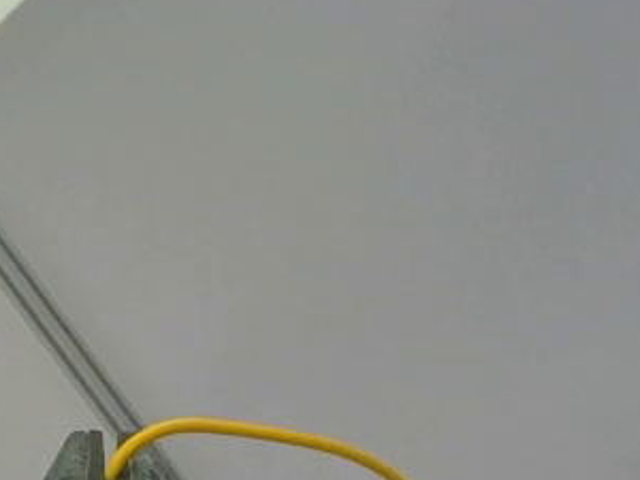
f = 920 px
Query: Tell me how far into the scene the surface at (587, 240) sits, measured from the camera. (Unit: centimeters)
Result: 83.9 cm
Query: Can you tell how far the surface at (246, 340) is from the camera (centimeters)?
Result: 97.4 cm
Query: how far the surface at (7, 71) from the surface at (195, 73)
(Unit: centimeters)
Result: 21.5 cm
Query: What's the z-distance of the surface at (190, 464) from the camera (centimeters)?
Result: 105.7 cm
Query: How far away does the surface at (630, 404) sit from the point where this was shot (centimeters)?
Result: 88.0 cm
Query: Camera-to-surface at (7, 71) range (centimeters)?
Result: 94.2 cm
Query: Would you say the surface at (195, 73) sits under 220 cm away from the camera? Answer yes or no.
Result: yes
Query: Say the depth of the surface at (146, 180). (Unit: centimeters)
Result: 93.9 cm
